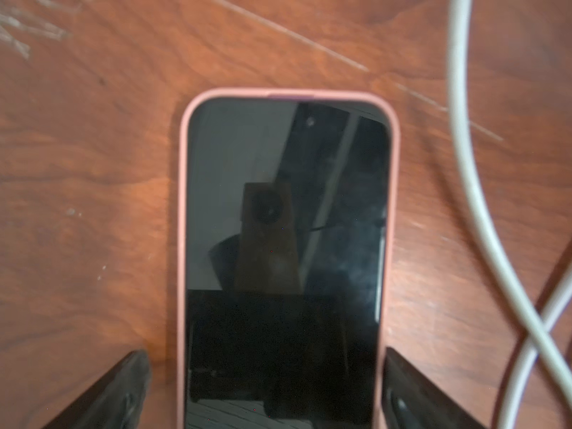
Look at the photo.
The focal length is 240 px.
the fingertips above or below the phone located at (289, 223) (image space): below
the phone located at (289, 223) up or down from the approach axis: up
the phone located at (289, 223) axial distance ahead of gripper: 1.9cm
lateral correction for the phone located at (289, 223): 1.0cm right
